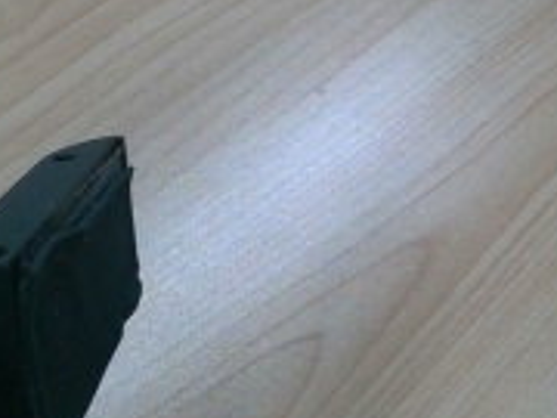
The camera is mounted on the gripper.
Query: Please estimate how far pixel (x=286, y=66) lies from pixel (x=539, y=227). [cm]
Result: ~8.6 cm
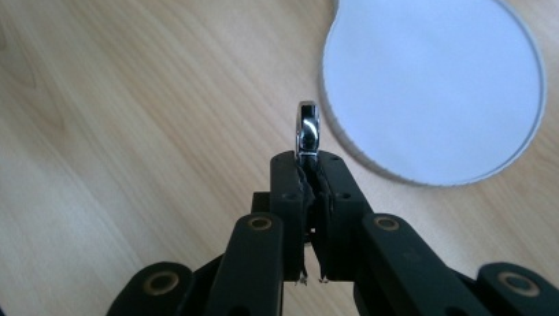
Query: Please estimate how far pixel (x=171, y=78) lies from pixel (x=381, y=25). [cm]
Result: ~16.5 cm
